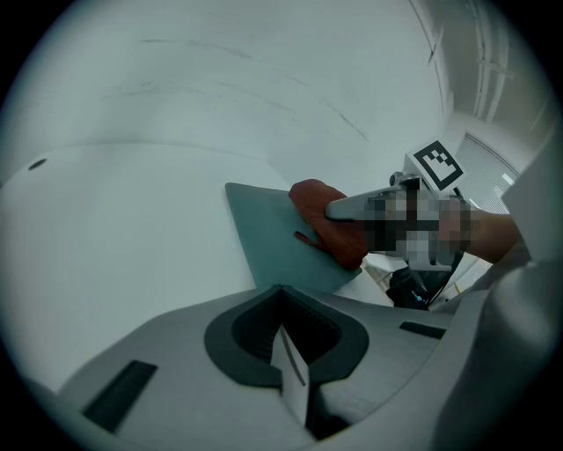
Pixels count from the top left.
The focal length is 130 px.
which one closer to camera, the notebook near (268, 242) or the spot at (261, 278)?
spot at (261, 278)

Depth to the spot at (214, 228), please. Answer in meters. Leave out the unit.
0.162

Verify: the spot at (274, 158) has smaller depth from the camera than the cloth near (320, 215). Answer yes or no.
no

